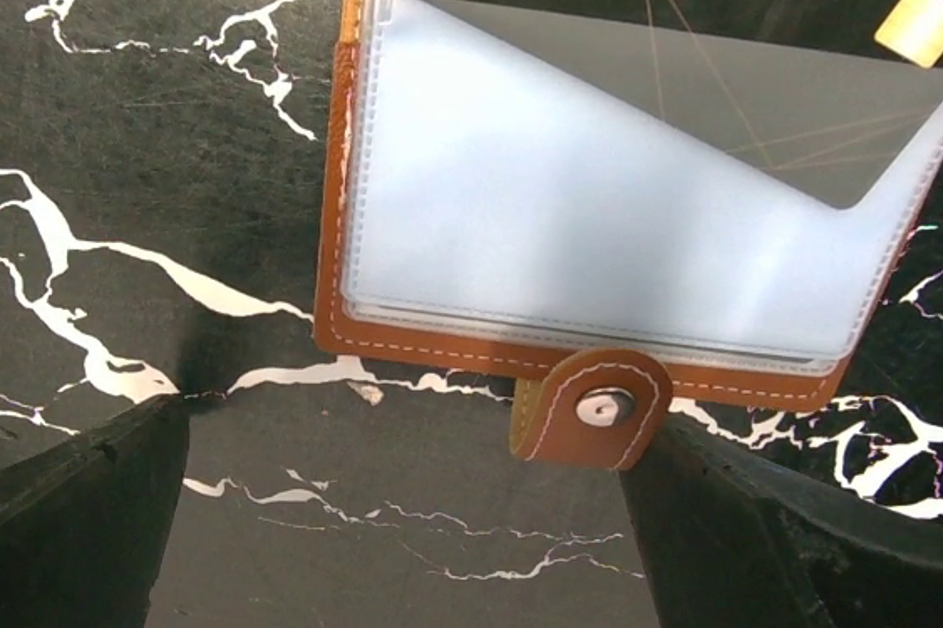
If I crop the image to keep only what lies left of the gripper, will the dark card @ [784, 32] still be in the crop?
no
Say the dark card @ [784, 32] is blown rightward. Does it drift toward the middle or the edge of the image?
the edge
